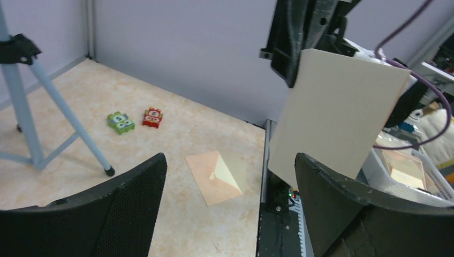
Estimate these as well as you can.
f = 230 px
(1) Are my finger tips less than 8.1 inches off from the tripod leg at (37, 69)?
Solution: No.
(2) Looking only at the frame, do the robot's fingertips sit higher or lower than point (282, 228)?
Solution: Higher.
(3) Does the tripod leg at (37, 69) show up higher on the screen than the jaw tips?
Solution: Yes.
